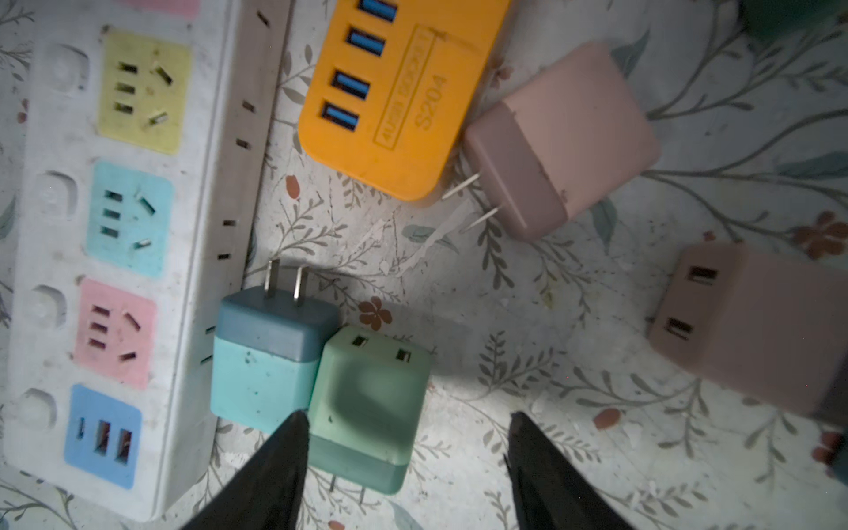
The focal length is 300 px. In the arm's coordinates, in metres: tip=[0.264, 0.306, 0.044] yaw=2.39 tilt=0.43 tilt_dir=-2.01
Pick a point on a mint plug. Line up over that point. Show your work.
Mint plug: pixel (371, 394)
Where the gripper would land: (416, 412)
Gap right in the picture ~ -0.016 m
Gap up in the picture ~ 0.005 m
Picture right, in the arm's axes = (cos(yaw), sin(yaw)) = (cos(2.39), sin(2.39)) = (-0.731, 0.683)
Picture up, in the arm's axes = (-sin(yaw), cos(yaw)) = (-0.683, -0.731)
Move = gap right * picture right + gap up * picture up = -0.016 * (-0.731, 0.683) + 0.005 * (-0.683, -0.731) = (0.008, -0.015) m
New position = tip + move = (0.264, 0.306) + (0.008, -0.015) = (0.272, 0.291) m
Length of the move = sqrt(0.008**2 + (-0.015)**2) = 0.017 m
Lined up before moving (within 0.02 m)? 0.017 < 0.02, so yes
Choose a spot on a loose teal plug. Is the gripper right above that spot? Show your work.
Loose teal plug: pixel (264, 353)
Where the gripper would land: (416, 412)
Gap right in the picture ~ -0.055 m
Gap up in the picture ~ 0.018 m
Picture right, in the arm's axes = (cos(yaw), sin(yaw)) = (cos(2.39), sin(2.39)) = (-0.731, 0.683)
Picture up, in the arm's axes = (-sin(yaw), cos(yaw)) = (-0.683, -0.731)
Move = gap right * picture right + gap up * picture up = -0.055 * (-0.731, 0.683) + 0.018 * (-0.683, -0.731) = (0.028, -0.051) m
New position = tip + move = (0.264, 0.306) + (0.028, -0.051) = (0.292, 0.255) m
Length of the move = sqrt(0.028**2 + (-0.051)**2) = 0.058 m
Lined up (within 0.02 m)? 0.058 >= 0.02, so no
